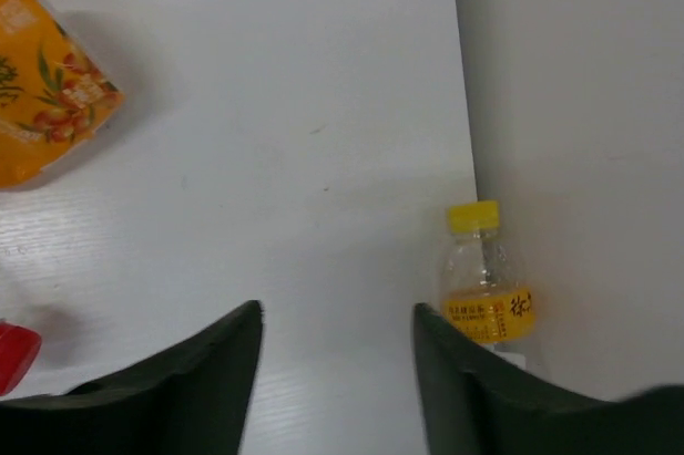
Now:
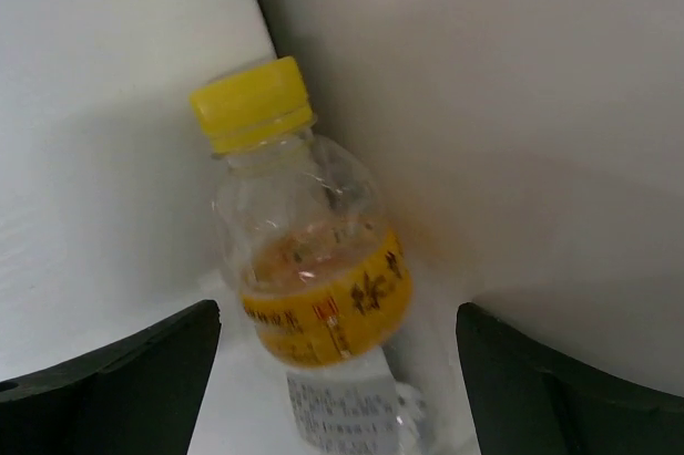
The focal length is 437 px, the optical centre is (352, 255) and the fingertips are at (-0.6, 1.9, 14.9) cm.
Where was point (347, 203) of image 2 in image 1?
[511, 265]
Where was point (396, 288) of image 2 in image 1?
[529, 310]
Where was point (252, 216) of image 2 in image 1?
[462, 261]
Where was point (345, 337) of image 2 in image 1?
[504, 324]
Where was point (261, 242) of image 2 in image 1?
[464, 274]
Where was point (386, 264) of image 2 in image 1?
[527, 296]
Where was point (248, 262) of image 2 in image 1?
[456, 281]
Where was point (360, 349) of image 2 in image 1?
[511, 335]
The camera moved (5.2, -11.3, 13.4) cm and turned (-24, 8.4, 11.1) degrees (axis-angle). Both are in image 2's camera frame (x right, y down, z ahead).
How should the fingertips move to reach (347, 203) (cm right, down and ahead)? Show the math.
Match in image 1: (511, 265)
Lens distortion: small
With the camera's turn undone = (511, 265) rotated by (24, -8.4, -11.1) degrees = (433, 49)
Parallax in y = 49 - 203 = -154 px
Pixels from centre = 49 - 255 = -206 px
Depth = (focal length * move down - pixels from centre * move ahead) / parallax = (437 * (-11.3) - (-206) * 13.4) / (-154) = (-4938.1 - (-2760.4)) / (-154) = -2177.7 / (-154) = 14.1 cm
Right of the camera = (x - centre x) * depth / focal length = (347 - 352) * 14.1 / 437 = -0.2 cm
Down from the camera = (y - centre y) * depth / focal length = (203 - 255) * 14.1 / 437 = -1.7 cm
From the fingertips = (right, down, depth) - fingertips = (-0.2, -1.7, 14.1) - (-0.6, 1.9, 14.9) = (0.4, -3.6, -0.8) cm
Between the fingers? no
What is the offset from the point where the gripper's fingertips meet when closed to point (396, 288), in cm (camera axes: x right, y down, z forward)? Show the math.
Match in image 1: (529, 310)
Lens distortion: small
With the camera's turn undone = (529, 310) rotated by (24, -8.4, -11.1) degrees = (454, 96)
Parallax in y = 96 - 288 = -192 px
Pixels from centre = 96 - 255 = -159 px
Depth = (focal length * move down - pixels from centre * move ahead) / parallax = (437 * (-11.3) - (-159) * 13.4) / (-192) = (-4938.1 - (-2130.6)) / (-192) = -2807.5 / (-192) = 14.6 cm
Right of the camera = (x - centre x) * depth / focal length = (396 - 352) * 14.6 / 437 = 1.5 cm
Down from the camera = (y - centre y) * depth / focal length = (288 - 255) * 14.6 / 437 = 1.1 cm
From the fingertips = (right, down, depth) - fingertips = (1.5, 1.1, 14.6) - (-0.6, 1.9, 14.9) = (2.1, -0.8, -0.3) cm
Between the fingers? maybe
